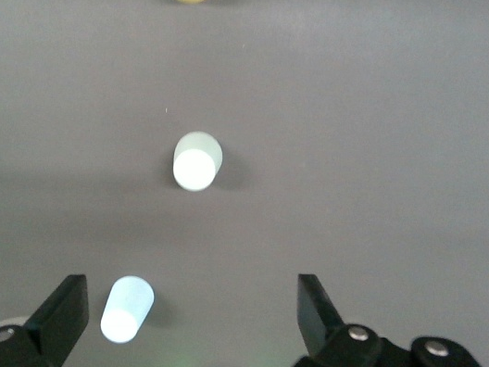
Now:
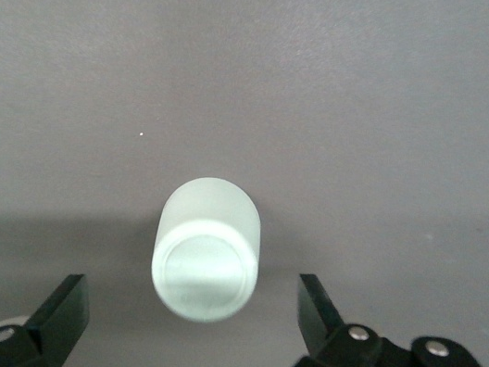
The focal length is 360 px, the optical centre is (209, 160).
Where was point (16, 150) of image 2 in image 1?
[102, 115]
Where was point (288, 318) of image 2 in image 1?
[233, 201]
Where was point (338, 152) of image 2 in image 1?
[259, 122]
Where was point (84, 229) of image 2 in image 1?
[135, 155]
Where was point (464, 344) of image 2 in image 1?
[316, 216]
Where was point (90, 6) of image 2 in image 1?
[140, 46]
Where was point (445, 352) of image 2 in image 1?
on the gripper
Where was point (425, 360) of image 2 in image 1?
on the gripper
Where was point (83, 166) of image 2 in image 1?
[136, 124]
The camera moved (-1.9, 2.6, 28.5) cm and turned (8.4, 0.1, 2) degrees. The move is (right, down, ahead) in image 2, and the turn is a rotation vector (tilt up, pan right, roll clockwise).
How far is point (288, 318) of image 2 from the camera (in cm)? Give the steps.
Same point in image 1: (233, 201)
Lens distortion: small
With the camera's turn undone = (233, 201) rotated by (-8.4, -0.1, -2) degrees = (235, 255)
Shift in y = 255 - 318 = -63 px
Pixels from centre = 255 - 160 = 95 px
Depth = (focal length * move down - pixels from centre * move ahead) / shift = (360 * 2.6 - 95 * 28.5) / (-63) = (936 - 2707.5) / (-63) = -1771.5 / (-63) = 28.1 cm
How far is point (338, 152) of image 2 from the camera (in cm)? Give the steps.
Same point in image 1: (259, 122)
Lens distortion: small
With the camera's turn undone = (259, 122) rotated by (-8.4, -0.1, -2) degrees = (258, 173)
Shift in x = 258 - 338 = -80 px
Pixels from centre = 258 - 209 = 49 px
Depth = (focal length * move right - pixels from centre * move ahead) / shift = (360 * (-1.9) - 49 * 28.5) / (-80) = (-684 - 1396.5) / (-80) = -2080.5 / (-80) = 26.0 cm
